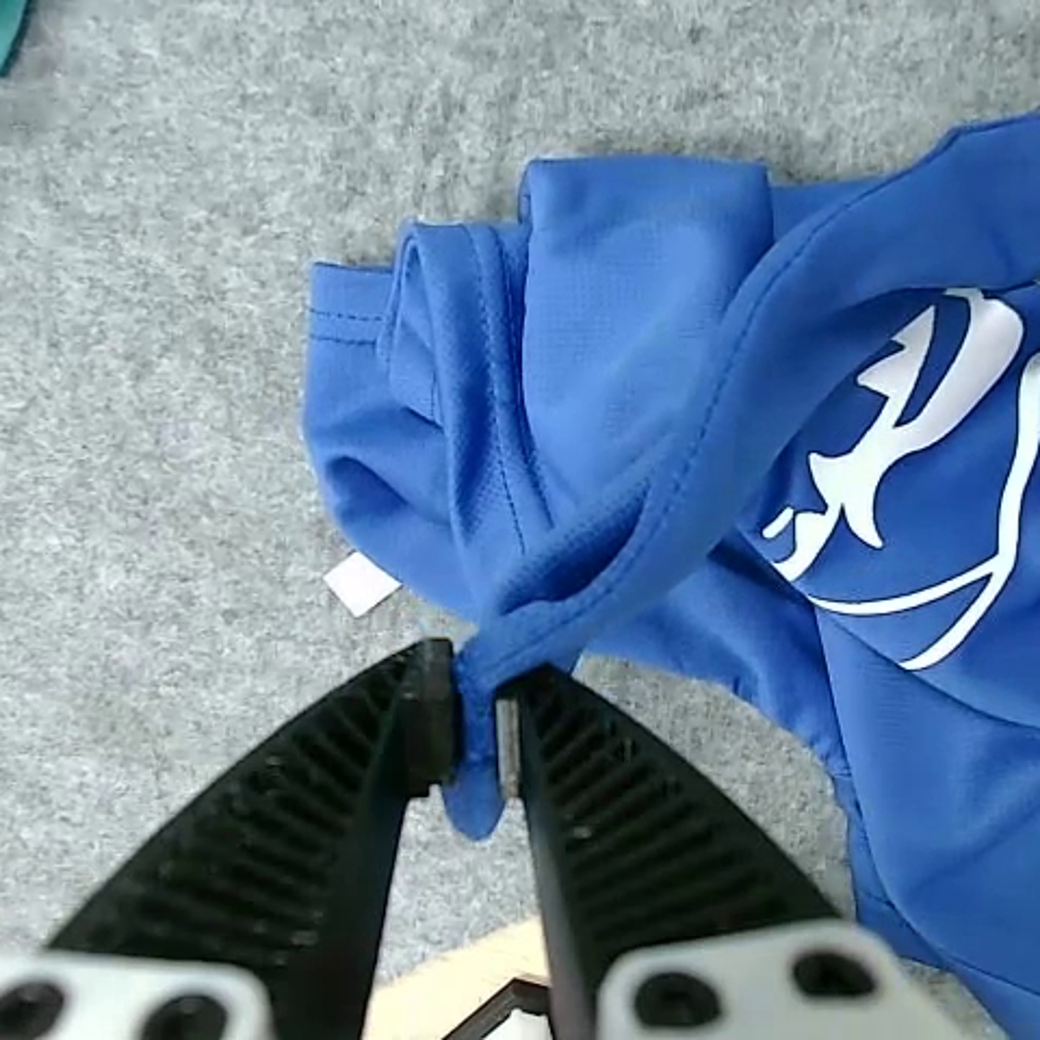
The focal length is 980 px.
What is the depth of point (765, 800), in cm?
26.3
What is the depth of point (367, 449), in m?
0.225
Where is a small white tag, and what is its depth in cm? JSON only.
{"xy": [360, 581], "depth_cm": 25.4}
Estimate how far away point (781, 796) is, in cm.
26.2
